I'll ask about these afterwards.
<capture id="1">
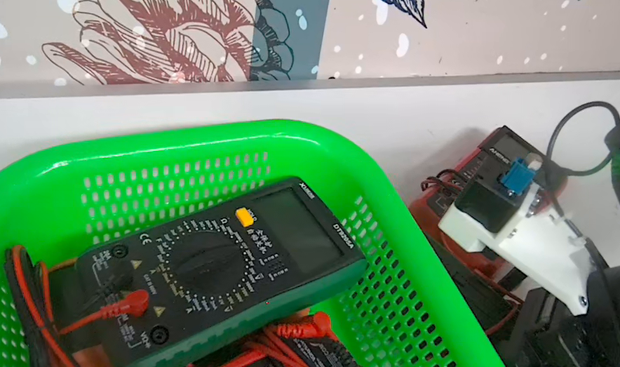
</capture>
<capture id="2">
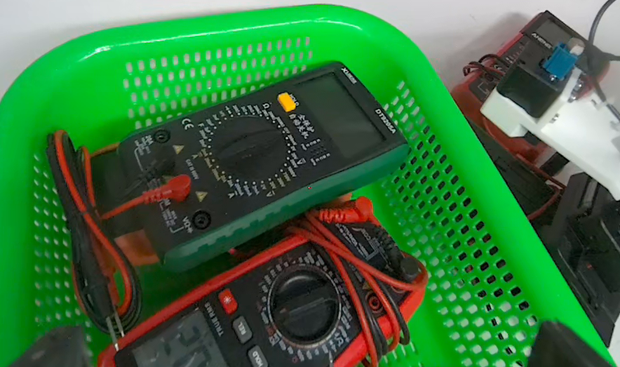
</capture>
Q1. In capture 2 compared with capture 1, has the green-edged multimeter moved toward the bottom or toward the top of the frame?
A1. Toward the top

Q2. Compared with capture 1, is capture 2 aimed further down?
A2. Yes

